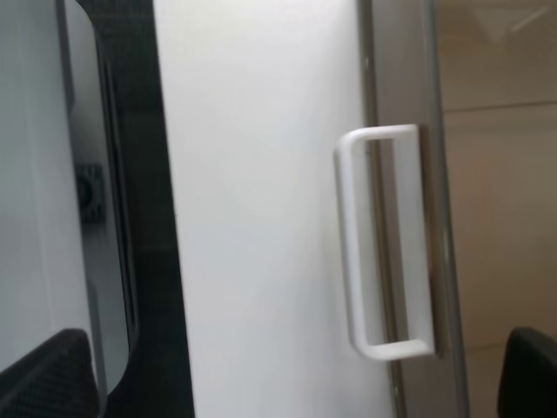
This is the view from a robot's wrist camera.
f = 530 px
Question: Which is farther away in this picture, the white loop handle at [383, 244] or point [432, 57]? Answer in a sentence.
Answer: Comparing point [432, 57] and the white loop handle at [383, 244], the more distant object is the white loop handle at [383, 244].

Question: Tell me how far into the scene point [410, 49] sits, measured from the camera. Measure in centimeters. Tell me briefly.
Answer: The camera is separated from point [410, 49] by 22.5 cm.

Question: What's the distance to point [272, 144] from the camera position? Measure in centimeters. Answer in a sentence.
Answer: In this image, the depth of point [272, 144] is roughly 28.9 cm.

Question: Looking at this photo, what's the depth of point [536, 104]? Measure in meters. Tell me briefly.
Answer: Point [536, 104] sits 0.309 m from the camera.

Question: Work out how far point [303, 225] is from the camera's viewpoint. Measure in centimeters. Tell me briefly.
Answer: Point [303, 225] sits 29.3 cm from the camera.

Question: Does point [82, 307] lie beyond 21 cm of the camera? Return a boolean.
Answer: True

